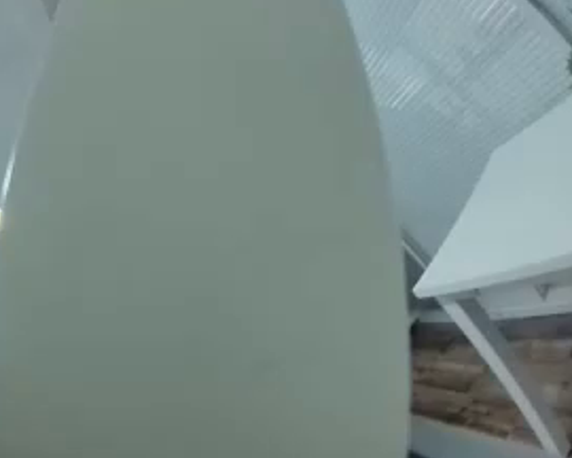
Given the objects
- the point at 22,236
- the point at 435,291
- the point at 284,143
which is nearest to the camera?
the point at 22,236

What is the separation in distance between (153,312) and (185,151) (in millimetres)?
31

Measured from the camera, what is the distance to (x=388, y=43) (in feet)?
3.36

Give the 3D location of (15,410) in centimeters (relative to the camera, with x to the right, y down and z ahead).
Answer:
(-4.6, 3.4, 3.9)

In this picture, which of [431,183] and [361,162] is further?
[431,183]

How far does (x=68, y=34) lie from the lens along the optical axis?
57mm

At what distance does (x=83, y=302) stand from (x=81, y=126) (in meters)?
0.04

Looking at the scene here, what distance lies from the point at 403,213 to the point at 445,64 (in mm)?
747

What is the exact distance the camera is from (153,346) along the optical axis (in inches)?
1.97

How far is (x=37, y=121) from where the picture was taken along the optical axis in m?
0.05

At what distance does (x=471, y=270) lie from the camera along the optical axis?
655 mm

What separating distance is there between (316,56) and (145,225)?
0.06 m

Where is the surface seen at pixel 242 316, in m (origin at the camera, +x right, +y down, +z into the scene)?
(-0.007, 0.016, 0.056)

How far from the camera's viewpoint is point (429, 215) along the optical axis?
1.47 meters

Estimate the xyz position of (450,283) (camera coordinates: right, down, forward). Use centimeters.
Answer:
(35.6, 11.3, 69.3)

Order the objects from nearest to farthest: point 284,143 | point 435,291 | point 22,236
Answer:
point 22,236, point 284,143, point 435,291

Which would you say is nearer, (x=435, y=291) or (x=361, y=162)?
(x=361, y=162)

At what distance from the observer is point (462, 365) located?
5.409 feet

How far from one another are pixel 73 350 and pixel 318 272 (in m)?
0.05

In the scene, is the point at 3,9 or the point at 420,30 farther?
the point at 3,9

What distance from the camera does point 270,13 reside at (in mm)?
75

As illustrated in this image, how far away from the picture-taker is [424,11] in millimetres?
875

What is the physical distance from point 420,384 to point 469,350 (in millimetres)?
320
